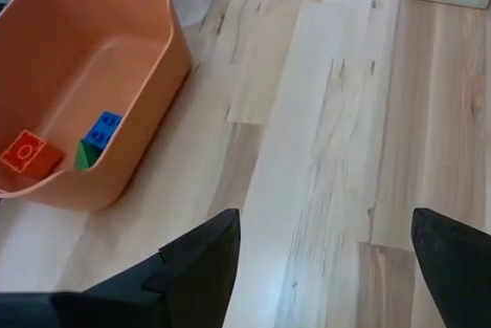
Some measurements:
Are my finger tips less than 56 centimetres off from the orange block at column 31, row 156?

Yes.

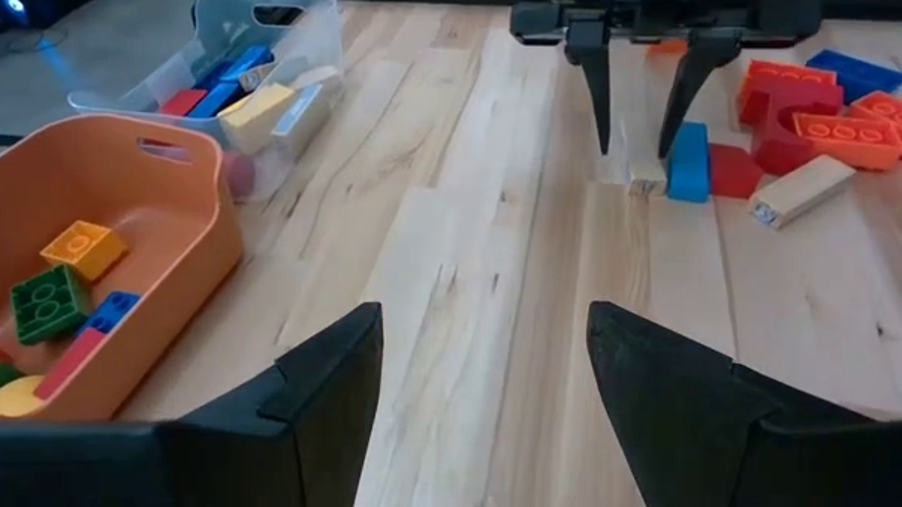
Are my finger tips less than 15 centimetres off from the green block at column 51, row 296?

No.

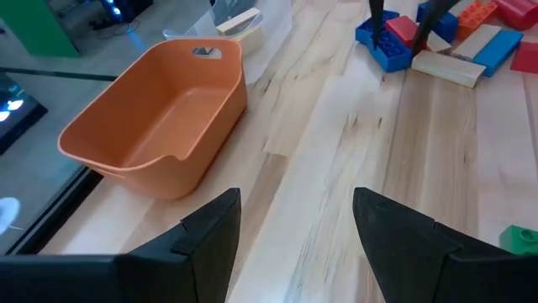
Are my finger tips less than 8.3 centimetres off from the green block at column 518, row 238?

No.

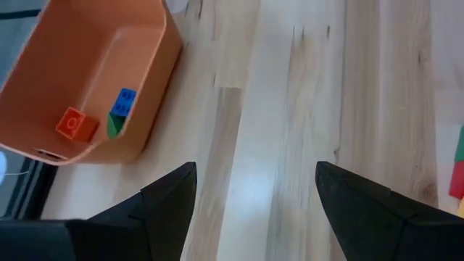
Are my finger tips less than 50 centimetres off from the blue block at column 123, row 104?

Yes.

